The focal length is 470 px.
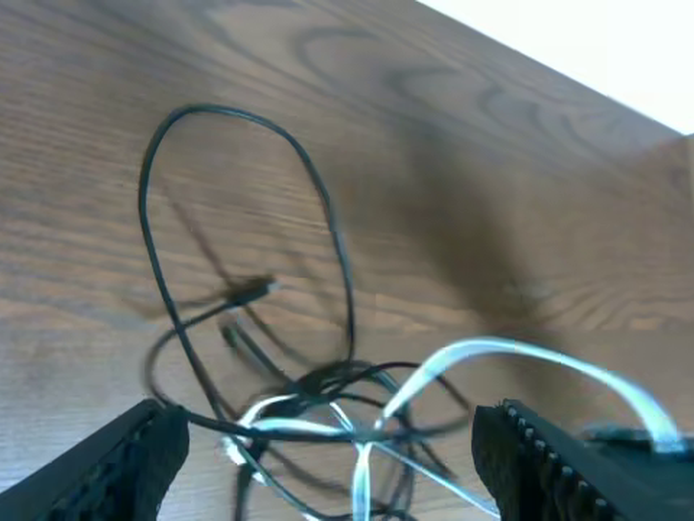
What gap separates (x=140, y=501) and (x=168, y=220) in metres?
0.270

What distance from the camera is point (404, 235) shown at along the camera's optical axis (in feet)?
1.479

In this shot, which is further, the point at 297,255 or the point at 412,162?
the point at 412,162

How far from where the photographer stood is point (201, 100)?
1.160 ft

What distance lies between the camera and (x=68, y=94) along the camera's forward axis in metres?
0.301

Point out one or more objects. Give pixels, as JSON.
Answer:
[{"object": "white cable", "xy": [518, 352]}, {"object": "black cables", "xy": [343, 268]}]

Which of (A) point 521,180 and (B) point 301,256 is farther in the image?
(A) point 521,180

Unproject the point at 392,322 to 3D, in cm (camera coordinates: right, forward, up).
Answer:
(4.1, 42.8, -5.6)

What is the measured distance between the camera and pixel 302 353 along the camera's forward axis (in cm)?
37.3

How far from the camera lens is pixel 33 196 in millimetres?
282

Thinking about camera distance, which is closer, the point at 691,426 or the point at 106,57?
the point at 106,57

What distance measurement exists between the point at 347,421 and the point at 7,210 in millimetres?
285

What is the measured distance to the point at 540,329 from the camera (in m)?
0.549

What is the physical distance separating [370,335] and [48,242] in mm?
255

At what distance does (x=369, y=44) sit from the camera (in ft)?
1.505

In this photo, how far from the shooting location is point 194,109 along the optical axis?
0.349m

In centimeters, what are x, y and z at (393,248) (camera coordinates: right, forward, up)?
(4.3, 44.1, 1.1)

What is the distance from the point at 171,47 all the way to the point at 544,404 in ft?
1.690
